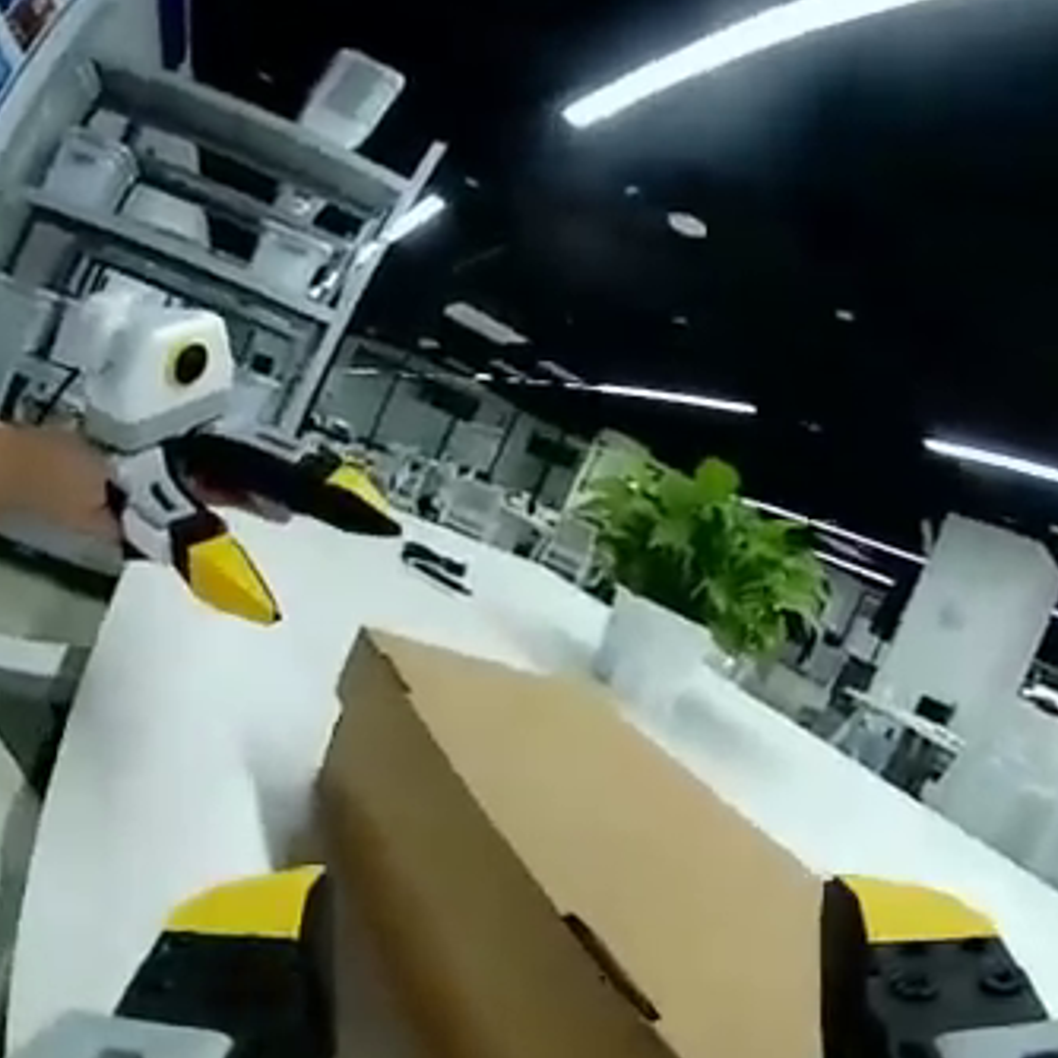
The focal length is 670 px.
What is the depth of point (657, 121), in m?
2.413
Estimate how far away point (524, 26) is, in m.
2.071
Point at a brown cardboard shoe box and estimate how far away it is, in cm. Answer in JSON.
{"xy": [590, 932], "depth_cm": 15.8}
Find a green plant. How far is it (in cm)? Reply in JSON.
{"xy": [682, 540], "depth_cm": 82.0}
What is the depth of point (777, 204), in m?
2.591
